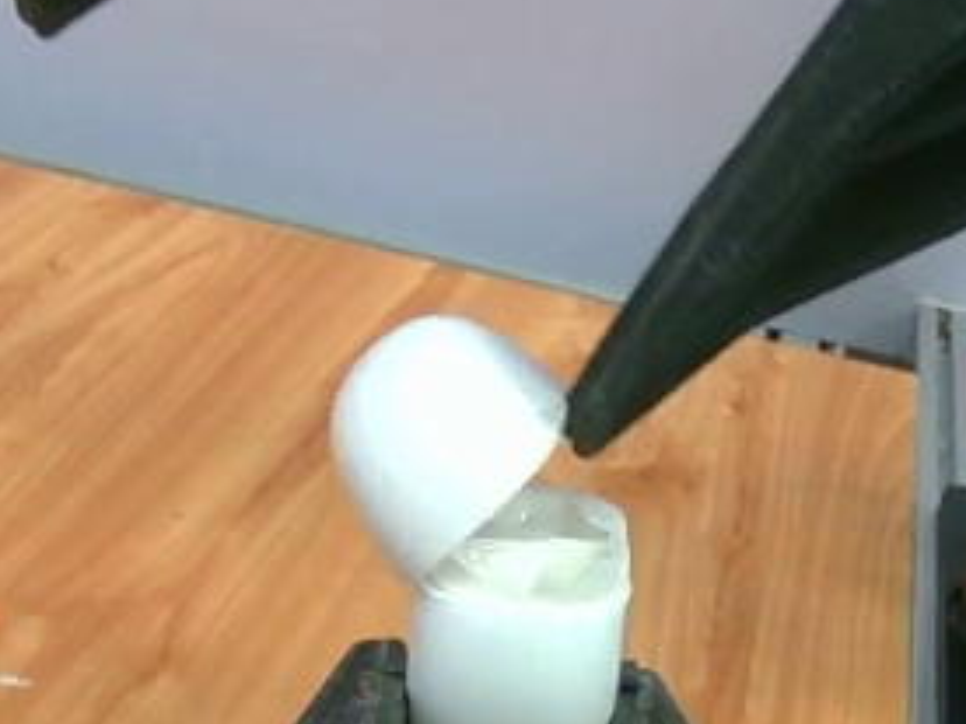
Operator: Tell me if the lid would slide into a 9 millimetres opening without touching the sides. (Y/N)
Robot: N
